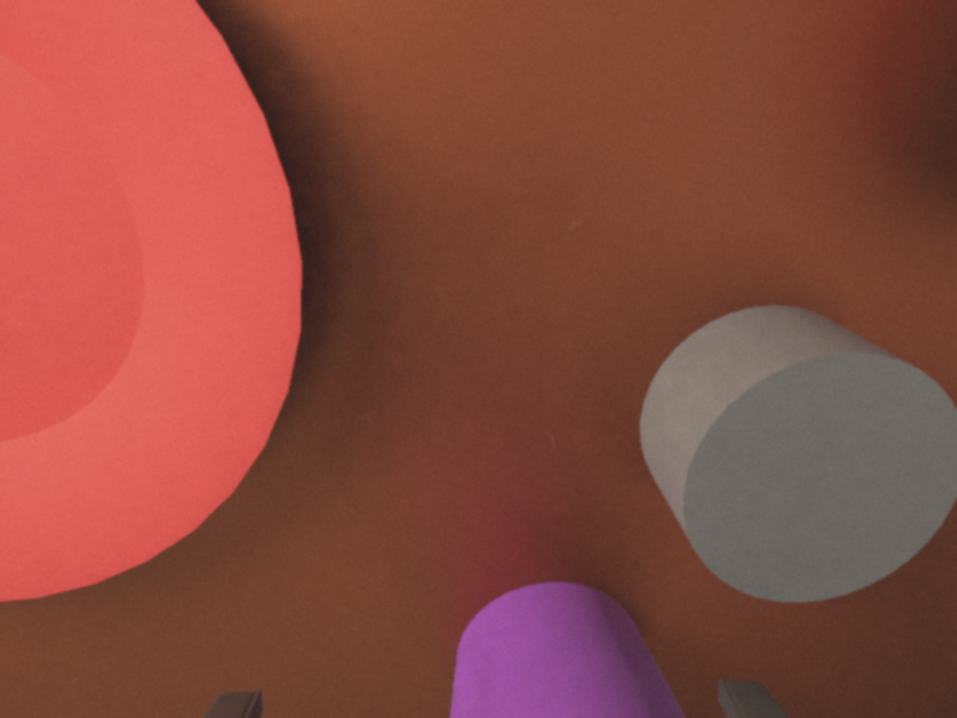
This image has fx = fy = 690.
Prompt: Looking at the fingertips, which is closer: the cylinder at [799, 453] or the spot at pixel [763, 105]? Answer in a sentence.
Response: Relative to the fingertips, the closer of the cylinder at [799, 453] and the spot at pixel [763, 105] is the cylinder at [799, 453].

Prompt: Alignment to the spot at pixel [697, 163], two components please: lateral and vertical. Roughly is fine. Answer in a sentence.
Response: The alignment correction needed for the spot at pixel [697, 163] in the tool frame is 2 in right and 4 in up.

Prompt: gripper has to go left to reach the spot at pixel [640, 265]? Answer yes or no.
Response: no

